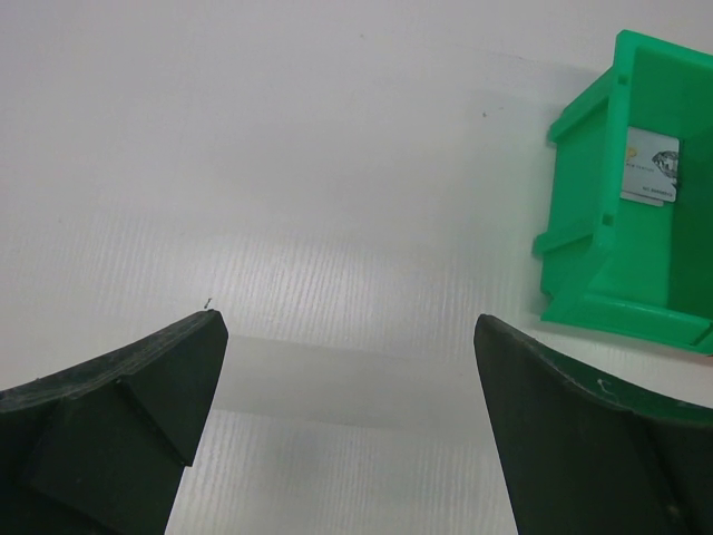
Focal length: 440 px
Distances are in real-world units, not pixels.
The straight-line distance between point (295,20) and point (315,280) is 199 mm.
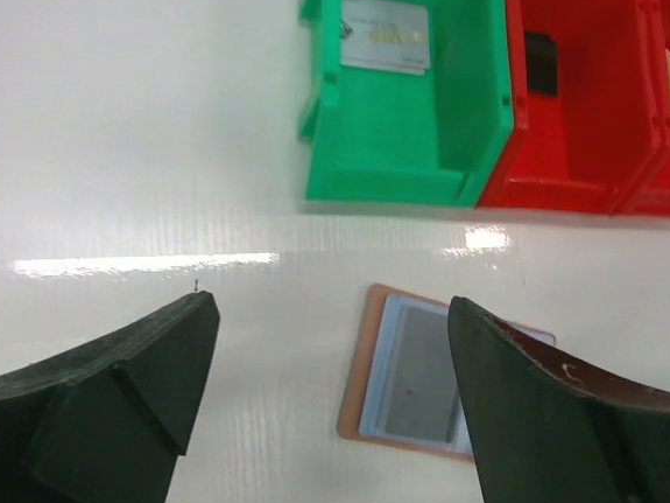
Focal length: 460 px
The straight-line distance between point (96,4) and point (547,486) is 360 mm.
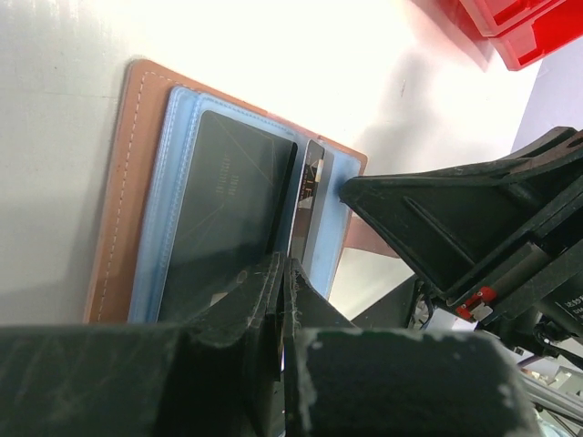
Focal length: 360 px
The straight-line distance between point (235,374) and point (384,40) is 206 mm.
